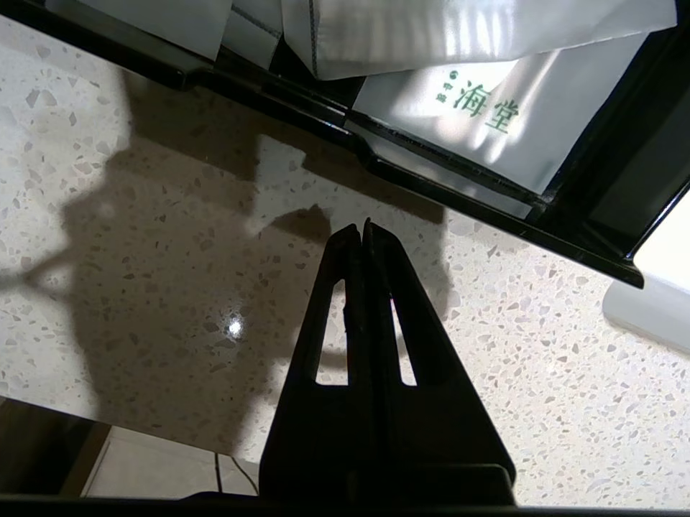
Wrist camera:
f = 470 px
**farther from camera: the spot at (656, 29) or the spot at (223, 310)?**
spot at (223, 310)

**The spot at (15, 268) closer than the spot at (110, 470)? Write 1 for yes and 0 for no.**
1

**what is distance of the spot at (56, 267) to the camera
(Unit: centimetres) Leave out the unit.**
16.6

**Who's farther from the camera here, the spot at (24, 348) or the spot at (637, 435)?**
spot at (637, 435)

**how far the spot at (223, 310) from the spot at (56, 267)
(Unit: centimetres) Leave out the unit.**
6.3

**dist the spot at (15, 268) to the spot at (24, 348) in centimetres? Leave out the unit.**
3.6

